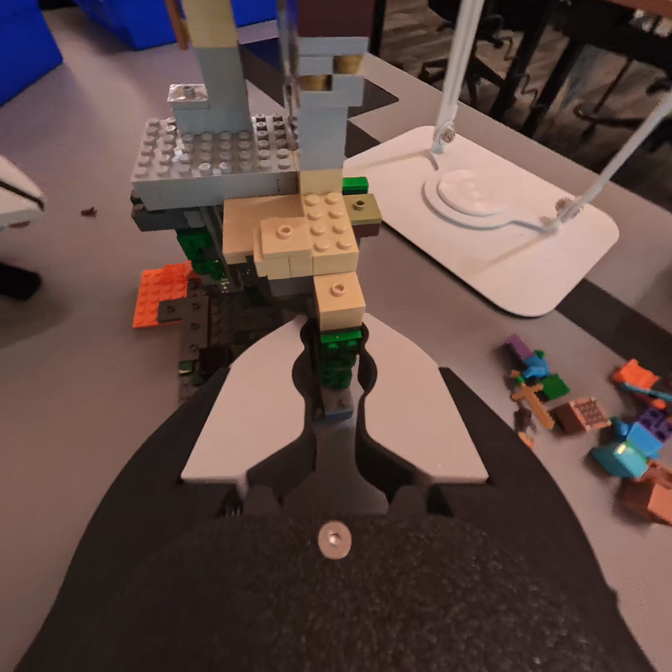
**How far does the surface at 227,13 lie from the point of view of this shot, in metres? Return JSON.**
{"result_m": 0.100}

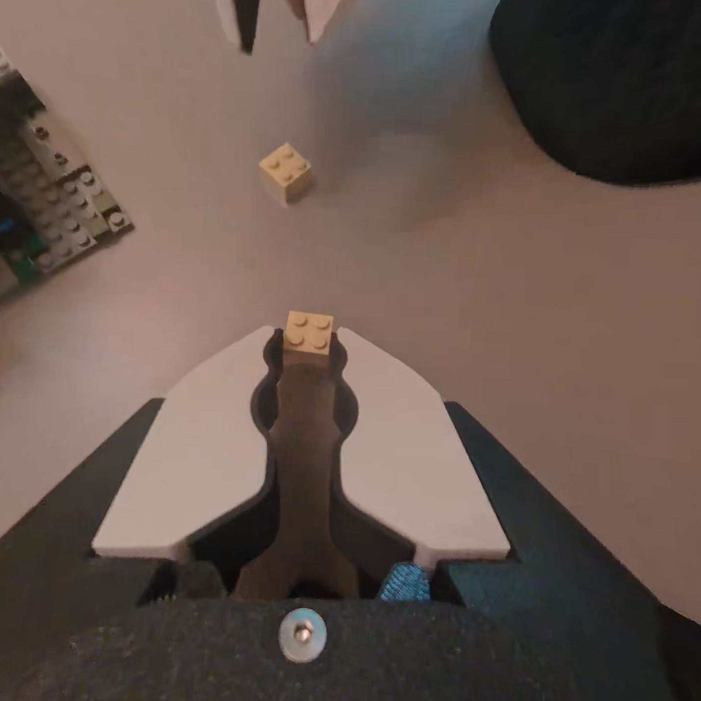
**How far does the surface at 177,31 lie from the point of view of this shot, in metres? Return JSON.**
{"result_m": 0.193}

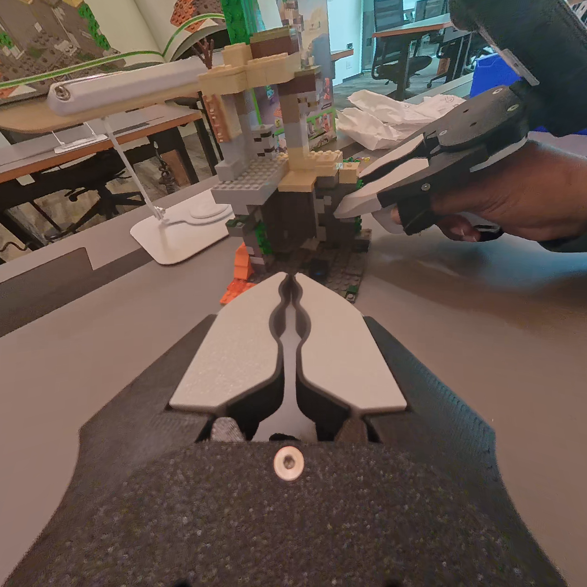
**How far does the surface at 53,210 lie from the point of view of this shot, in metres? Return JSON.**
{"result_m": 2.533}

